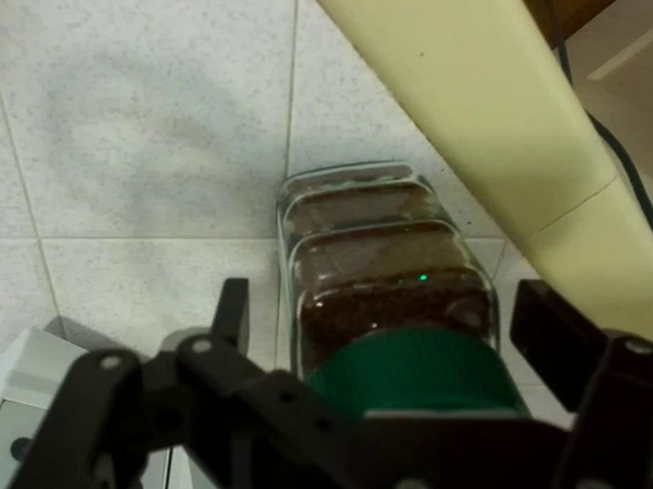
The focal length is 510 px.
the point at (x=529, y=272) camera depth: 10.4in.
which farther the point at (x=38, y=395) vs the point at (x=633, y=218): The point at (x=633, y=218).
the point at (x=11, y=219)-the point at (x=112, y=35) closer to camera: The point at (x=112, y=35).
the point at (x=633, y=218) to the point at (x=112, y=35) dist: 9.3in.
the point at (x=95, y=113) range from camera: 7.4in.
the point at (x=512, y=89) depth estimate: 8.0in.
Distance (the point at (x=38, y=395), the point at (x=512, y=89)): 8.6in.
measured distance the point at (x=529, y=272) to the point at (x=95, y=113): 8.4in.
